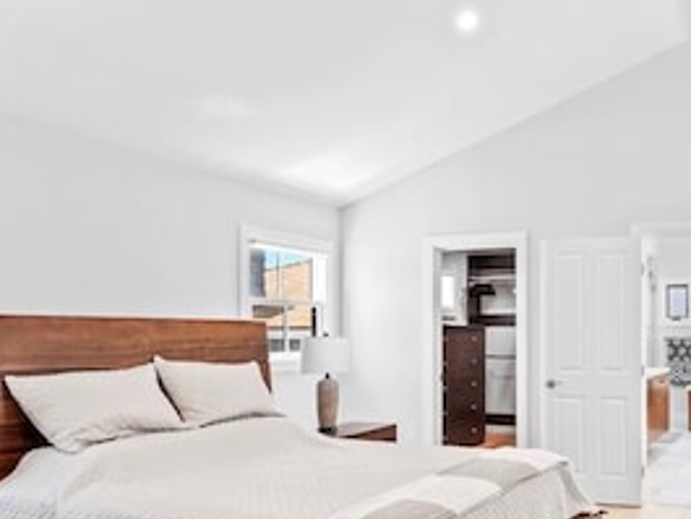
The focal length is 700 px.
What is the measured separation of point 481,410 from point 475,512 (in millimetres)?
5084

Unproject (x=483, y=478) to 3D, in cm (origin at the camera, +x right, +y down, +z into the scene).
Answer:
(53, 84, 259)

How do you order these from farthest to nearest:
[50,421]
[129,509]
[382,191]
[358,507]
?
[382,191] > [50,421] > [129,509] > [358,507]

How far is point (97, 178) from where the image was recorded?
14.9 feet

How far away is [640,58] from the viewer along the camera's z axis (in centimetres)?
484

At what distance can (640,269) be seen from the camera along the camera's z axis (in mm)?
4625

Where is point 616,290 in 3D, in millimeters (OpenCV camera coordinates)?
(1925, 210, 4712)

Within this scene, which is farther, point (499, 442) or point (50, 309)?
point (499, 442)

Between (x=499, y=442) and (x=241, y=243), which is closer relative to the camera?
(x=241, y=243)

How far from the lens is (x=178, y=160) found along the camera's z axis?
492 cm

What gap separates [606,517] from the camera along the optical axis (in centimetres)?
426

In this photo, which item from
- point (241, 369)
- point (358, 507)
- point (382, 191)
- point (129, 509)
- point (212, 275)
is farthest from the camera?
point (382, 191)

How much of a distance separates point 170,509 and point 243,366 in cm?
168

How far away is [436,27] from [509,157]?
1674mm

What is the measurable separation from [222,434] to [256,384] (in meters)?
0.65

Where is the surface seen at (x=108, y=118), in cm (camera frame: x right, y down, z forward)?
(-117, -72, 433)

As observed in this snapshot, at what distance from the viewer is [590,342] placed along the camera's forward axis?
4.82m

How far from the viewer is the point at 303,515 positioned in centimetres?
230

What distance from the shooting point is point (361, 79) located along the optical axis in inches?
172

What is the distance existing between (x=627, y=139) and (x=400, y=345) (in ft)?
8.06

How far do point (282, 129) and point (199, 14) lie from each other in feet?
4.09

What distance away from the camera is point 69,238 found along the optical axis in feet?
14.3
